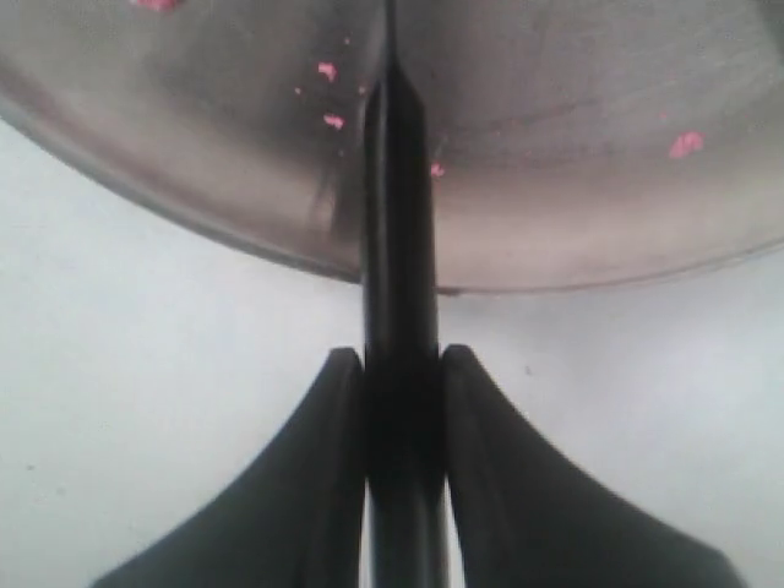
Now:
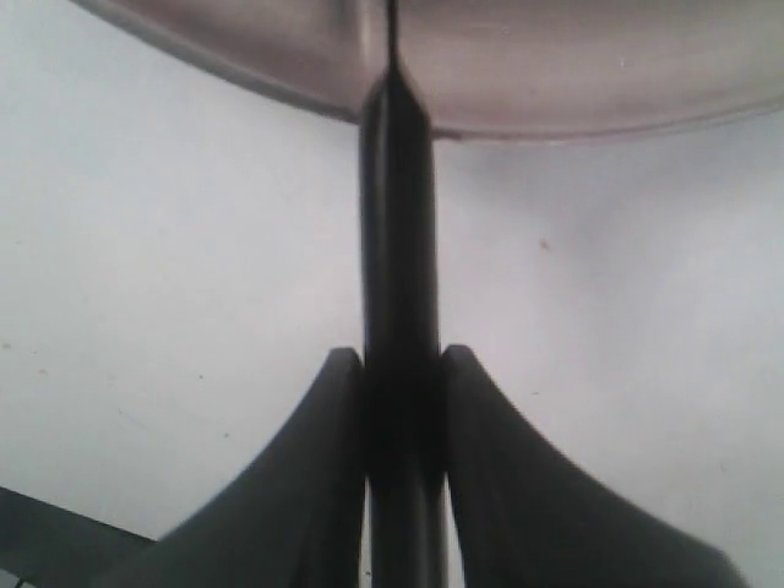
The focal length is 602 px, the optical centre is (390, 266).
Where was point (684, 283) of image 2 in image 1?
[652, 404]
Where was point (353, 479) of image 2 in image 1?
on the gripper
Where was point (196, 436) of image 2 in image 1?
hidden
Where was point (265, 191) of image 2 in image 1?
[264, 329]
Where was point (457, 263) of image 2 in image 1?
hidden
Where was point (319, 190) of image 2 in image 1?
[313, 327]
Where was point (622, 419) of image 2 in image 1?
hidden
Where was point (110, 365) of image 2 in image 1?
[113, 492]
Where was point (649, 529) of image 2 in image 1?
on the gripper
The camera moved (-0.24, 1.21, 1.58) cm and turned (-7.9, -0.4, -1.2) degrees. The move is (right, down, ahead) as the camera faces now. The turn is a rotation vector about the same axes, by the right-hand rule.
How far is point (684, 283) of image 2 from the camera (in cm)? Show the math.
Same point in image 1: (652, 404)
Lens distortion: small
Corrected for the turn = (652, 404) rotated by (7.9, 0.4, 1.2) degrees = (649, 324)
Parallax in y = 324 - 283 = 41 px
Pixels from centre = 324 - 266 = 58 px
Depth = (focal length · move down - pixels from centre · move ahead) / parallax = (602 · 1.21 - 58 · 1.58) / 41 = (728.42 - 91.64) / 41 = 636.78 / 41 = 15.5 cm
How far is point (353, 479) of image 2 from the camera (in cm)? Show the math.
Same point in image 1: it moves with the camera, so can't triangulate
Depth by eye ≈ 7.7 cm
